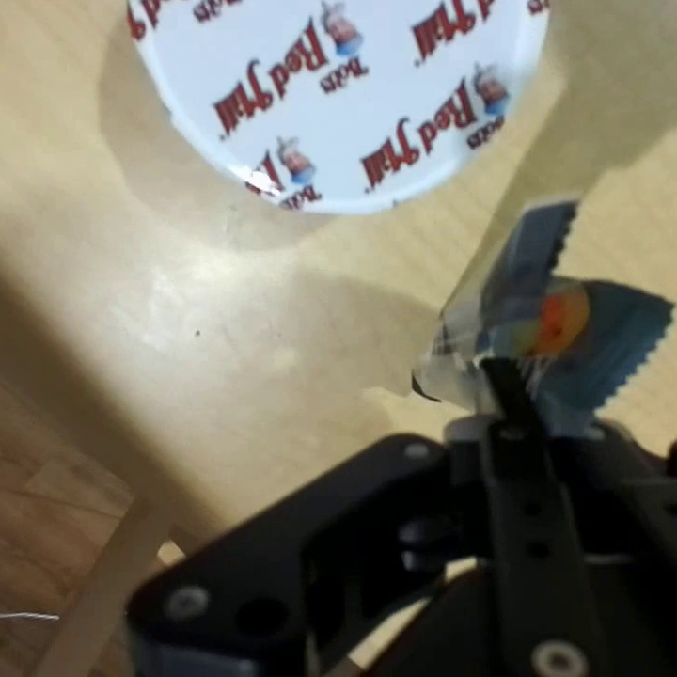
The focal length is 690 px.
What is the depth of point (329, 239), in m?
0.27
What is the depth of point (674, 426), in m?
0.30
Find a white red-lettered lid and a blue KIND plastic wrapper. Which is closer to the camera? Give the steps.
White red-lettered lid: at (336, 97), depth ≈ 16.8 cm
Blue KIND plastic wrapper: at (578, 327), depth ≈ 13.8 cm
Comparison: 13.8 < 16.8
Answer: blue KIND plastic wrapper
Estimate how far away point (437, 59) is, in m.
0.16
